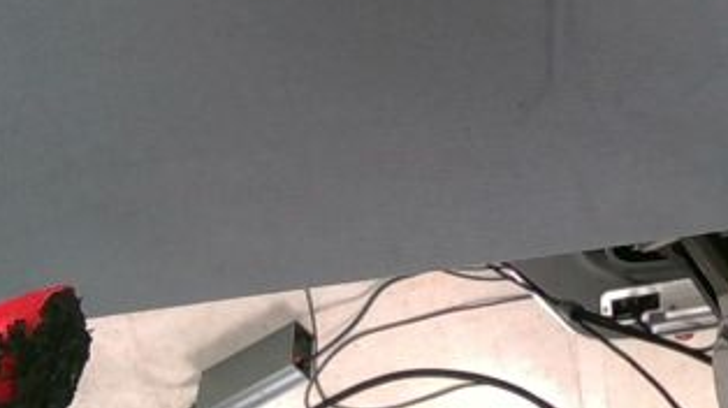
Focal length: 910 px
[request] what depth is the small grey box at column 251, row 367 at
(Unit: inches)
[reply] 59.9 in
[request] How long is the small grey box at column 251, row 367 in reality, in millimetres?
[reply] 221 mm
